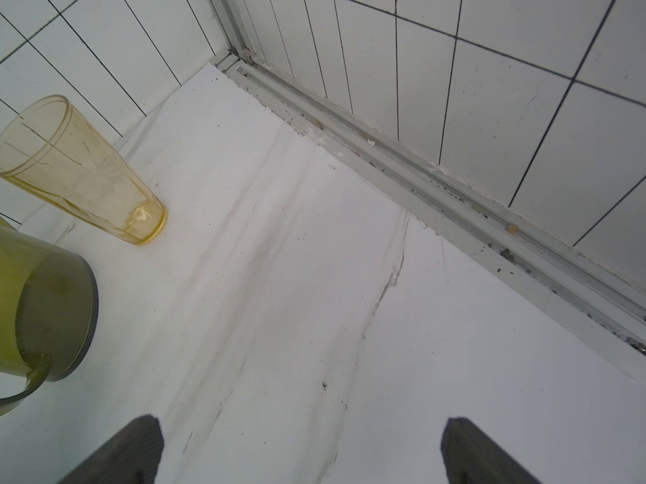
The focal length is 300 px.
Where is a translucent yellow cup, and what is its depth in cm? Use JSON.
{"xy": [53, 156], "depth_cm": 23.8}
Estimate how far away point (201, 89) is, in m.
0.455
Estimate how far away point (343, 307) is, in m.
0.256
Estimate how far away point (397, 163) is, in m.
0.327
